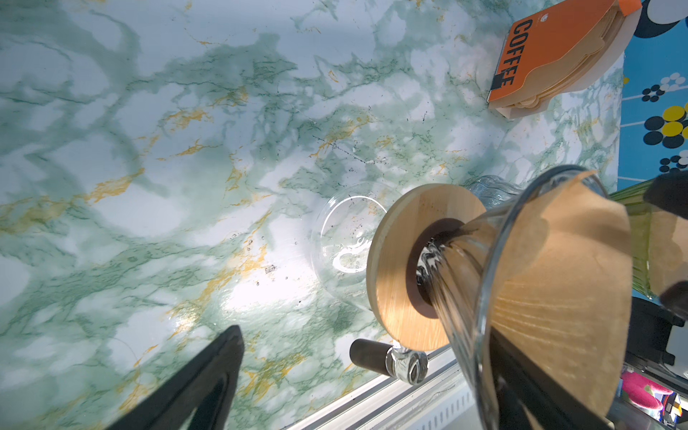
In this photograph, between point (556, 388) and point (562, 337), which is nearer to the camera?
point (556, 388)

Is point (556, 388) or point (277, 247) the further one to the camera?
point (277, 247)

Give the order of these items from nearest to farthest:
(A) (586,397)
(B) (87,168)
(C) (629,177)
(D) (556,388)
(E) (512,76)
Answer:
(D) (556,388)
(A) (586,397)
(B) (87,168)
(E) (512,76)
(C) (629,177)

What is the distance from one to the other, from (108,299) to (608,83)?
2.659 ft

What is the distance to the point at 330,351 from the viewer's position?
26.0 centimetres

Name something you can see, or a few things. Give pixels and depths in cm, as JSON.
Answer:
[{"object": "wooden collar", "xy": [402, 268], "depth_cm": 13.9}]

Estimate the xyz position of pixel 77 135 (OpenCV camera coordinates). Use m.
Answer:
(-0.189, -0.039, 0.161)

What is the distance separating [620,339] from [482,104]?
0.283 meters

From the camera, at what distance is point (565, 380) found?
115 mm

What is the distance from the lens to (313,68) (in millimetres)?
225

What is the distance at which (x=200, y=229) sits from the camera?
0.197 meters

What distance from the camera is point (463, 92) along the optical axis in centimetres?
31.1

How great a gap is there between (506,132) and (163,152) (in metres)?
0.409

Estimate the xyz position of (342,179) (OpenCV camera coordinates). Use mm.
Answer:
(-16, -19, 248)

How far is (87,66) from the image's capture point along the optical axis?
160 mm

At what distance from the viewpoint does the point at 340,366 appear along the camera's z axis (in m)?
0.267

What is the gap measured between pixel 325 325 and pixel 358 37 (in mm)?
279

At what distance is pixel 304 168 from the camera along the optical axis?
0.230 metres
